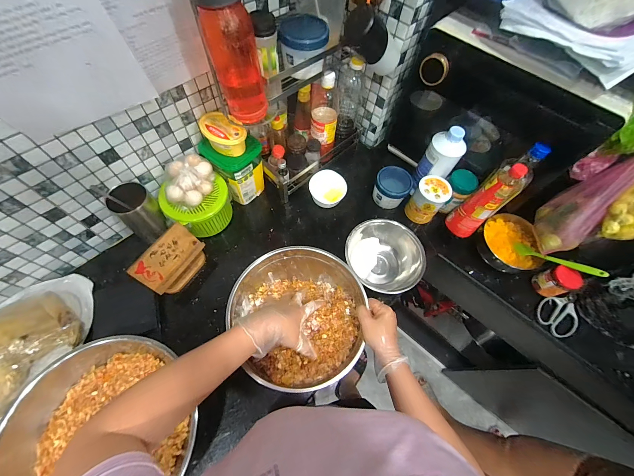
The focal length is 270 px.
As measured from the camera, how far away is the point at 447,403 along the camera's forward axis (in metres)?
1.321

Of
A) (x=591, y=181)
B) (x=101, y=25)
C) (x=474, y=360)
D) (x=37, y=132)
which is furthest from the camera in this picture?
(x=474, y=360)

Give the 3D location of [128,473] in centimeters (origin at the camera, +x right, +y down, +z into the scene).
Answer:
(-16.2, 20.2, 22.9)

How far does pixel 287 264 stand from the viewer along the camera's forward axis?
24.95 inches

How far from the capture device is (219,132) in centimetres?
60.2

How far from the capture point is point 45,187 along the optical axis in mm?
504

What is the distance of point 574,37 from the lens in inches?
18.11

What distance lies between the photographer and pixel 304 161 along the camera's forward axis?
0.747m

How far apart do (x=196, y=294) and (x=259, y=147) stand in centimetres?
39.6

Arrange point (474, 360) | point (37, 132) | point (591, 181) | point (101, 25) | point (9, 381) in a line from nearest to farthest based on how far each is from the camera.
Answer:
point (101, 25) < point (37, 132) < point (9, 381) < point (591, 181) < point (474, 360)

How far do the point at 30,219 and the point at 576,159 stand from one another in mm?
1119

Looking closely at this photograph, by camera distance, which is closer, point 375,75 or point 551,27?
point 551,27

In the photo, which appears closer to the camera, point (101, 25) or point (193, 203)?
point (101, 25)

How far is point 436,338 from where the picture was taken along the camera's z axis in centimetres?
138.8

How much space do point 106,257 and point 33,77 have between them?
0.521m

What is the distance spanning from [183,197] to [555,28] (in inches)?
30.68

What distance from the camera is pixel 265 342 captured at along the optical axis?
0.393 metres

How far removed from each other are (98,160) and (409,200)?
748 mm

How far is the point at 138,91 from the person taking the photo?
465 mm

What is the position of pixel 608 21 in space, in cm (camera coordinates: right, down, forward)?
(50.1, -37.3, 45.9)

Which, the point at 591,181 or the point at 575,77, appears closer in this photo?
the point at 575,77

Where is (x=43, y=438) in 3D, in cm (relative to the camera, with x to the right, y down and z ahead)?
(-48.6, 35.5, 47.3)

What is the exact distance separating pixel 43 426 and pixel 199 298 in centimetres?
33.8
